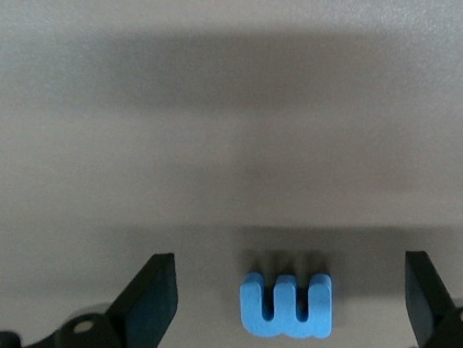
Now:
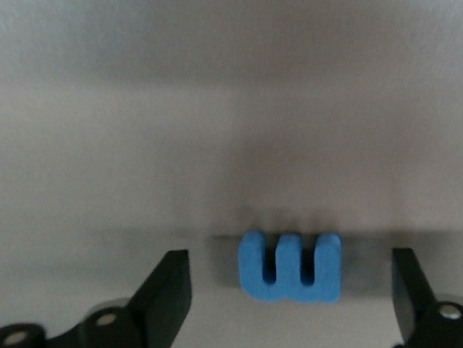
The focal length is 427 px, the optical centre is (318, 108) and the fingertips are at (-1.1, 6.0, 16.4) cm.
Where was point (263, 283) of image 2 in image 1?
[262, 319]
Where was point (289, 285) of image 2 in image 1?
[285, 321]
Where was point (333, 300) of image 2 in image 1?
[325, 334]
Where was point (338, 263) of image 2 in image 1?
[329, 300]
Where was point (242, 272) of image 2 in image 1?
[243, 309]
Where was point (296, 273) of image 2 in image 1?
[291, 310]
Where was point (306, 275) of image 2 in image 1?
[301, 311]
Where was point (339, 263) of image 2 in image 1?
[330, 300]
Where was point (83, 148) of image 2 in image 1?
[94, 169]
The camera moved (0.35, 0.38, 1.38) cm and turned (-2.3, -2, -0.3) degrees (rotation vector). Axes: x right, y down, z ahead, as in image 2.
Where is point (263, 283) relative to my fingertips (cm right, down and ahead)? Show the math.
Same point in image 1: (262, 319)
Lens distortion: small
Without the rotation = (262, 319) rotated by (2.3, 2, 0.3) degrees = (277, 297)
Shift in x = 277 - 263 = 14 px
Pixels from centre = 277 - 318 = -41 px
Depth = (focal length * move right - pixels from centre * move ahead) / shift = (427 * 0.35 - (-41) * 1.38) / 14 = (149.45 - (-56.58)) / 14 = 206.03 / 14 = 14.7 cm
Right of the camera = (x - centre x) * depth / focal length = (263 - 318) * 14.7 / 427 = -1.9 cm
Down from the camera = (y - centre y) * depth / focal length = (283 - 108) * 14.7 / 427 = 6.0 cm
From the fingertips = (right, down, depth) - fingertips = (-1.9, 6.0, 14.7) - (-1.1, 6.0, 16.4) = (-0.8, 0.0, -1.7) cm
Between the fingers? yes
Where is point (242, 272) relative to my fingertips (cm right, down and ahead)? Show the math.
Same point in image 1: (243, 309)
Lens distortion: small
Without the rotation = (243, 309) rotated by (2.3, 2, 0.3) degrees = (258, 287)
Shift in x = 258 - 242 = 16 px
Pixels from centre = 258 - 318 = -60 px
Depth = (focal length * move right - pixels from centre * move ahead) / shift = (427 * 0.35 - (-60) * 1.38) / 16 = (149.45 - (-82.8)) / 16 = 232.25 / 16 = 14.5 cm
Right of the camera = (x - centre x) * depth / focal length = (242 - 318) * 14.5 / 427 = -2.6 cm
Down from the camera = (y - centre y) * depth / focal length = (272 - 108) * 14.5 / 427 = 5.6 cm
From the fingertips = (right, down, depth) - fingertips = (-2.6, 5.6, 14.5) - (-1.1, 6.0, 16.4) = (-1.5, -0.4, -1.9) cm
Between the fingers? yes
